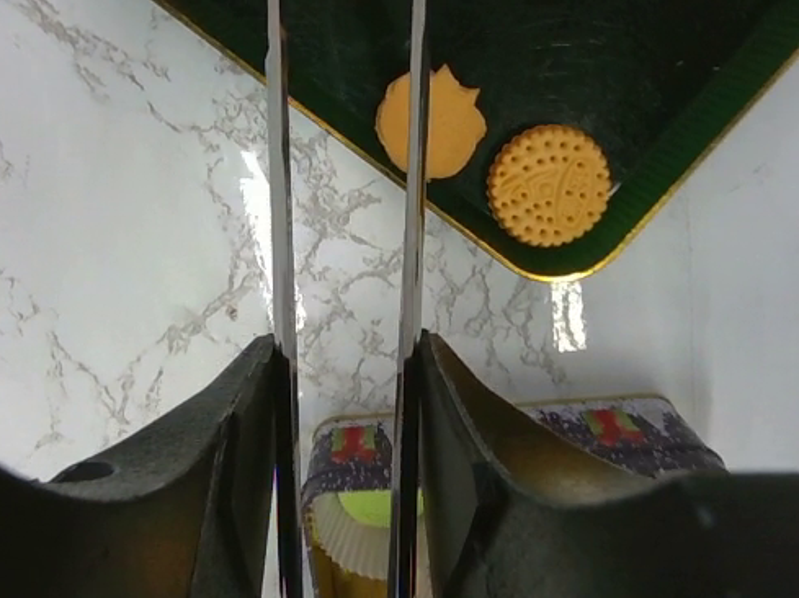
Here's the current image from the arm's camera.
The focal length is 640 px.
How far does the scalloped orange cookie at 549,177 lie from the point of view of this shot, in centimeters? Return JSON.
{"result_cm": 25.0}

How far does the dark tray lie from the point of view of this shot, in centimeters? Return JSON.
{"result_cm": 24.2}

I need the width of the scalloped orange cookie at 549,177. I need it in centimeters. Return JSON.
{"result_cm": 4.6}

